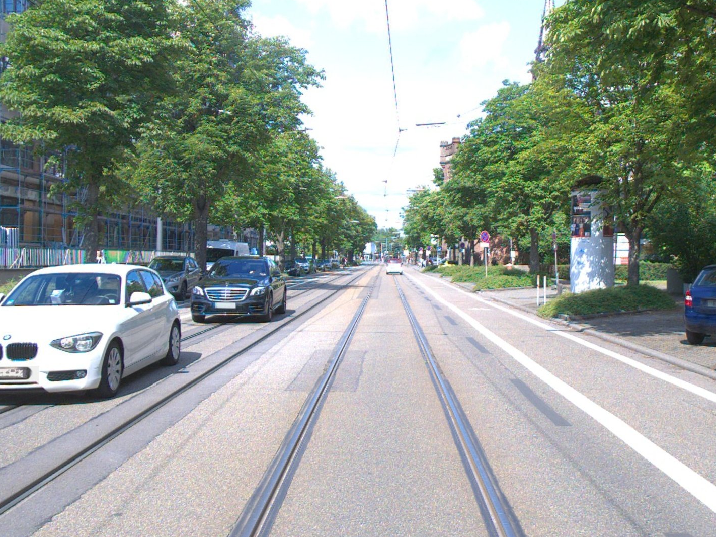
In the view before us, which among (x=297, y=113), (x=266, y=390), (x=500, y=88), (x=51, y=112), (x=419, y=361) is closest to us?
(x=266, y=390)

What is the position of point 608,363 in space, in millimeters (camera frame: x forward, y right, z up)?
(12489, 3882, -1407)

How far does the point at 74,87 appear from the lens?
25.4m

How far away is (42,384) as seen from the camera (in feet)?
27.9

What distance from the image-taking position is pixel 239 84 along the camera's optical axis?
38846 mm

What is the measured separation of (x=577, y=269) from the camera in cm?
2904

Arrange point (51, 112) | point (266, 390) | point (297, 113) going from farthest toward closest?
point (297, 113), point (51, 112), point (266, 390)

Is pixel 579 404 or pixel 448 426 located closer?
pixel 448 426

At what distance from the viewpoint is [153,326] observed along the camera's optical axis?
10.5 metres

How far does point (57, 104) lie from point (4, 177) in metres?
27.3

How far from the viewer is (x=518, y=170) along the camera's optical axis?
4226cm

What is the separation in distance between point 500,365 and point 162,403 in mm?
5249

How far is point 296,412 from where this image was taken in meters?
8.12

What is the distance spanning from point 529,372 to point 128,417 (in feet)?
18.7

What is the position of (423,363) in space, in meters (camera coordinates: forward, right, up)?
(12.09, 0.97, -1.35)

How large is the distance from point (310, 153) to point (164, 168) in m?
34.3

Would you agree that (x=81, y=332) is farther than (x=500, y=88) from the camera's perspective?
No

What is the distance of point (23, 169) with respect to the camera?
1799 inches

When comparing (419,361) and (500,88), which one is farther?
(500,88)

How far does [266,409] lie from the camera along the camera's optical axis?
825 cm

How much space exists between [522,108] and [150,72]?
2247 centimetres

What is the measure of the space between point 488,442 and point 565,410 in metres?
1.91

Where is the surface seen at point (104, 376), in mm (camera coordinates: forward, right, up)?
(8746, -2694, -1097)
